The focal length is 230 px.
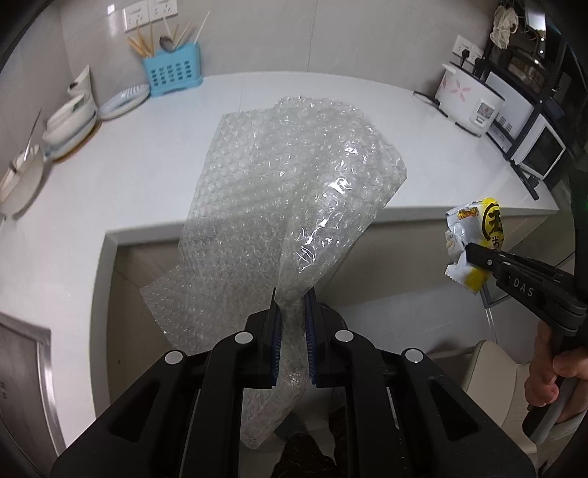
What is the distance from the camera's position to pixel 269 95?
447 mm

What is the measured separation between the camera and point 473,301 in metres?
1.11

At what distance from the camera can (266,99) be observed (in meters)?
0.43

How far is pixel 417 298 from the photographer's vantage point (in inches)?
43.38

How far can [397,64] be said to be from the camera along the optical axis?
52.2cm

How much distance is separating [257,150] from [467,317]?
1549 mm

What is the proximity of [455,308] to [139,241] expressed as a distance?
1.53 m

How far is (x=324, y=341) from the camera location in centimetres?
7.6

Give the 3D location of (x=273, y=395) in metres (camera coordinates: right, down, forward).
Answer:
(-0.011, 0.089, 0.109)

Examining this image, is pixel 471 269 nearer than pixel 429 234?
Yes

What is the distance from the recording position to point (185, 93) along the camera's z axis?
0.46m

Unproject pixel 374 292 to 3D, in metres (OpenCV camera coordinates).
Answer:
(0.331, 0.204, 0.848)

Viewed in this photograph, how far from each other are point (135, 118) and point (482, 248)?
69.0cm

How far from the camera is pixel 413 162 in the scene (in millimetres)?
364

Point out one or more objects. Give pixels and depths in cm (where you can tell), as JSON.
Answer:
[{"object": "wrapper", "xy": [474, 224], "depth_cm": 16.8}, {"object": "white counter", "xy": [158, 177], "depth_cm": 29.7}, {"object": "blue utensil holder", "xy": [173, 74], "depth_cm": 42.0}, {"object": "microwave", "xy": [533, 143]}]

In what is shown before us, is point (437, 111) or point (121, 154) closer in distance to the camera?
point (121, 154)

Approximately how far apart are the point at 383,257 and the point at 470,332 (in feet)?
3.77
